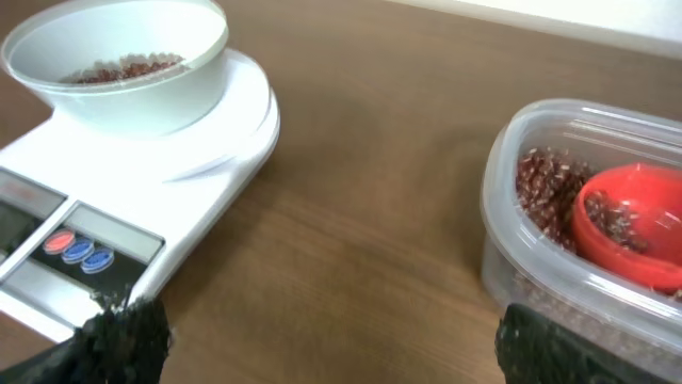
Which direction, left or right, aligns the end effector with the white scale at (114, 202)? left
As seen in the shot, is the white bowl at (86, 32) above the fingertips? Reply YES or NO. YES
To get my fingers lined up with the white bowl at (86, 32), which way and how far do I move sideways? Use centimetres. 17.4 cm to the left
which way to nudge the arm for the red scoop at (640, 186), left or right right
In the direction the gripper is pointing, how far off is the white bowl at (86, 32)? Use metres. approximately 0.186 m
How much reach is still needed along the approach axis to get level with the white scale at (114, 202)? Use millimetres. approximately 108 mm
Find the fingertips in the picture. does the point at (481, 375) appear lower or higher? lower
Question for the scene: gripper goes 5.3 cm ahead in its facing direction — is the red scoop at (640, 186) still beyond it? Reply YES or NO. YES
